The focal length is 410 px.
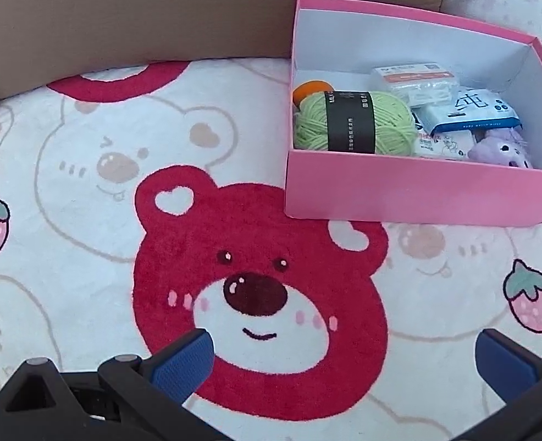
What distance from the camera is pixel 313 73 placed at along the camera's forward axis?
1.551 ft

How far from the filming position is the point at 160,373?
107mm

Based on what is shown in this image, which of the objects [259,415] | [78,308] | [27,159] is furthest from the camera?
[27,159]

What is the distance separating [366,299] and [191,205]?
18.6 centimetres

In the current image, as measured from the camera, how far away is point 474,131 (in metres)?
0.416

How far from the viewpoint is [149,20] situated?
0.415 meters

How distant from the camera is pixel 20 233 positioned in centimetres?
37.6

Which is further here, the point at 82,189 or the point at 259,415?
the point at 82,189

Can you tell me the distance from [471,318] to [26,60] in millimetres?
586

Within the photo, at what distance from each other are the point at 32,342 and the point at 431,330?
371mm

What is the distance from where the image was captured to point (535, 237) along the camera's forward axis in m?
0.379

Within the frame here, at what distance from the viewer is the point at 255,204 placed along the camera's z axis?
15.47 inches

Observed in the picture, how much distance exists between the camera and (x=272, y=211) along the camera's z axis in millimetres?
390

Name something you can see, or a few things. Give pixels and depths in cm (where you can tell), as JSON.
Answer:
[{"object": "blue-and-white wipes pack", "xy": [474, 112], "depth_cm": 39.9}, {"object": "pink box", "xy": [424, 188], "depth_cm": 32.5}, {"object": "clear packet", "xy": [416, 81]}, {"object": "bear-print blanket", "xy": [61, 205], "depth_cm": 39.3}, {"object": "green yarn ball", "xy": [355, 120], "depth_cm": 35.1}, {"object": "purple plush", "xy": [501, 151], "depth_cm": 37.3}]

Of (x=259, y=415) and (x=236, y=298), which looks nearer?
(x=259, y=415)

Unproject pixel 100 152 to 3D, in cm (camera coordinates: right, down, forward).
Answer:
(-18.9, -7.4, 42.0)

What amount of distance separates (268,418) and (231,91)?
1.121 ft

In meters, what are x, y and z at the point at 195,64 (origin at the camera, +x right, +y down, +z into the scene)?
(-0.097, -0.188, 0.471)
